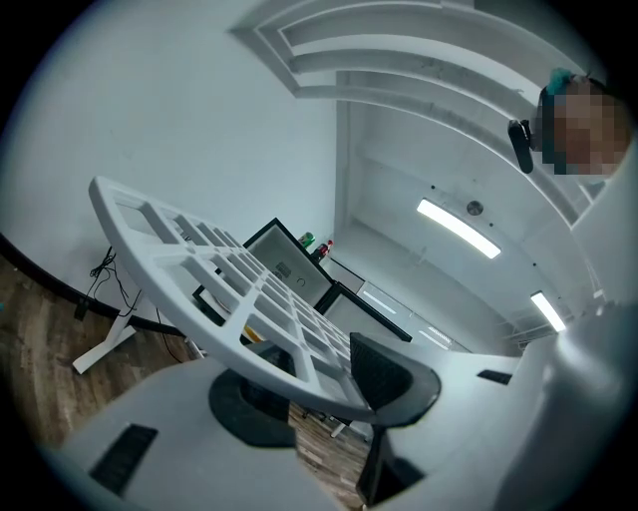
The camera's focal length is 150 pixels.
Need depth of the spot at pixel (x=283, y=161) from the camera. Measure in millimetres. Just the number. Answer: 1107
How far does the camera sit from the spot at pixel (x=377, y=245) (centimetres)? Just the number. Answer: 301.7
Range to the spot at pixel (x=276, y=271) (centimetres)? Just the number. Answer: 78.8
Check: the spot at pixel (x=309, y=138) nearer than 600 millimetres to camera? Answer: no
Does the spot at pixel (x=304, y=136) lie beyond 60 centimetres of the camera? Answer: yes
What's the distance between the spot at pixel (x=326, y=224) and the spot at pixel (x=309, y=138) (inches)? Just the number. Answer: 53.1
